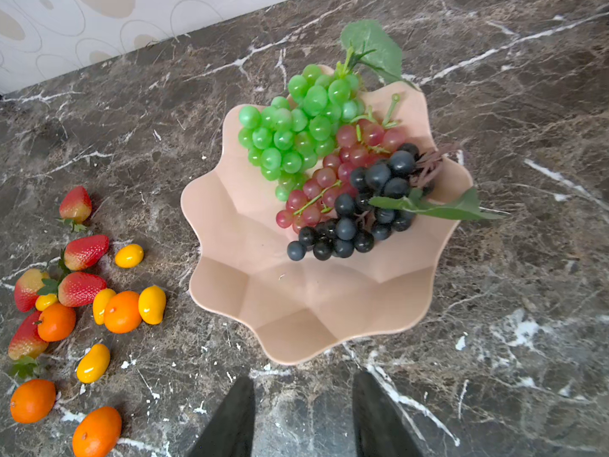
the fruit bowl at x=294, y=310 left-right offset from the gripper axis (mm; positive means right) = -6
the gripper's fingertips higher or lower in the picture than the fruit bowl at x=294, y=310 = lower
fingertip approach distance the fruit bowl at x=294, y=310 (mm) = 133
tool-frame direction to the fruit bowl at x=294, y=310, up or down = down
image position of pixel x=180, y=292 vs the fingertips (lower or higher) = higher
